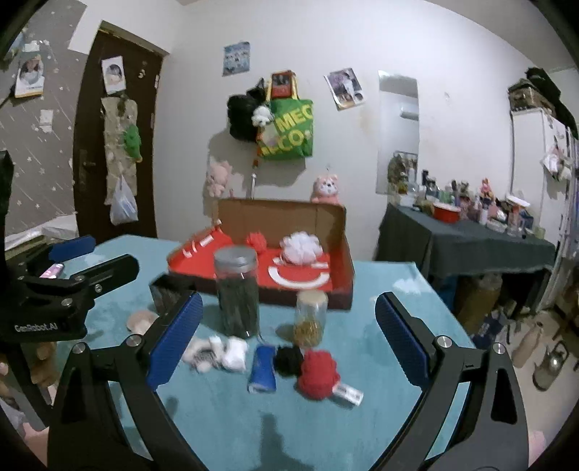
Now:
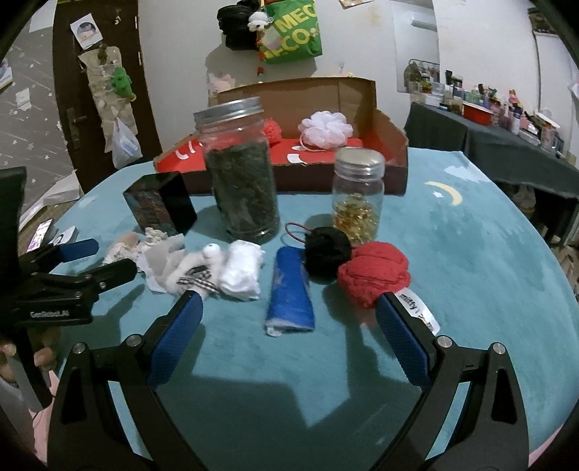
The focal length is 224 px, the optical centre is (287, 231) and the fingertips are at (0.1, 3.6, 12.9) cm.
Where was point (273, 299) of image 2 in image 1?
[253, 373]
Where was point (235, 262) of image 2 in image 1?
[231, 350]
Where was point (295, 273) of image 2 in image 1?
[267, 361]
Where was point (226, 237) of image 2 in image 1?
[223, 331]
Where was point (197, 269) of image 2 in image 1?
[205, 350]
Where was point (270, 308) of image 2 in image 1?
[251, 378]
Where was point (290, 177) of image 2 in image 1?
[269, 295]
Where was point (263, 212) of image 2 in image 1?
[250, 322]
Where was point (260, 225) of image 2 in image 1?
[246, 328]
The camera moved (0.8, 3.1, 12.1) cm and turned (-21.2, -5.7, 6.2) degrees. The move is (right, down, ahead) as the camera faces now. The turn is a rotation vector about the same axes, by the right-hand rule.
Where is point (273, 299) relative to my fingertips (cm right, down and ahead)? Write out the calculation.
In image 1: (253, 373)
Lens distortion: too large to triangulate
Depth by eye ≈ 13.7 cm
Right of the camera = (x - centre x) × depth / focal length = (273 - 287) × 13.7 / 224 = -0.9 cm
Down from the camera = (y - centre y) × depth / focal length = (299 - 231) × 13.7 / 224 = 4.2 cm
Offset = (right, down, depth) - fingertips = (-0.9, 4.2, 13.7) - (0.1, 3.6, 12.9) = (-1.0, 0.6, 0.8) cm
Would the fingertips close on that exact spot? maybe
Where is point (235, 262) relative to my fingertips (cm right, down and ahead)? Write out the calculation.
In image 1: (231, 350)
Lens distortion: too large to triangulate
Depth by eye ≈ 15.7 cm
Right of the camera ≈ -3.8 cm
Down from the camera ≈ 2.2 cm
Offset = (right, down, depth) - fingertips = (-3.8, 2.2, 15.7) - (0.1, 3.6, 12.9) = (-3.9, -1.4, 2.8) cm
Would the fingertips close on that exact spot? no
